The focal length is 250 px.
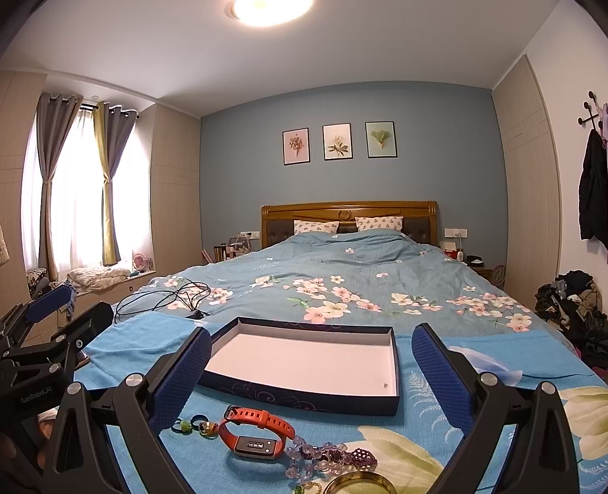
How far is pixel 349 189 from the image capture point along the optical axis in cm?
242.7

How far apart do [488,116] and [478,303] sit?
239.1cm

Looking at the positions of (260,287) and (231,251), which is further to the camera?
(231,251)

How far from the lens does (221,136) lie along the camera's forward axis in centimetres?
280.4

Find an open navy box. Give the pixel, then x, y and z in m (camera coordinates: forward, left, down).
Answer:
(309, 398), at (0.243, -0.005, 0.171)

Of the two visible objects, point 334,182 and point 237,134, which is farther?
point 237,134

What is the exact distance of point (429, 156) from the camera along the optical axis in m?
2.130

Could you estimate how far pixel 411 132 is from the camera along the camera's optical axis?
2152mm

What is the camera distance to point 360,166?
2.362 m

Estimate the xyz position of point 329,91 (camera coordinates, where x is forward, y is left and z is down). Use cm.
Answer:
(234.6, -26.7, -172.9)

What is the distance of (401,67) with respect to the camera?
1842 millimetres

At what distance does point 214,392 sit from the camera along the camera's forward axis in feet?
0.907

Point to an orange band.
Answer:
[256,432]

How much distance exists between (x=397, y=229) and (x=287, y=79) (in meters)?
1.918

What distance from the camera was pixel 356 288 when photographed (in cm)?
99.7

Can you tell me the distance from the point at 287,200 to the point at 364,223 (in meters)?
0.890

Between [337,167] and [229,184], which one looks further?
[229,184]

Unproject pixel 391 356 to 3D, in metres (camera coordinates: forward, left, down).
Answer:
(0.343, -0.137, 0.171)

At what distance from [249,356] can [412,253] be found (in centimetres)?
167.7
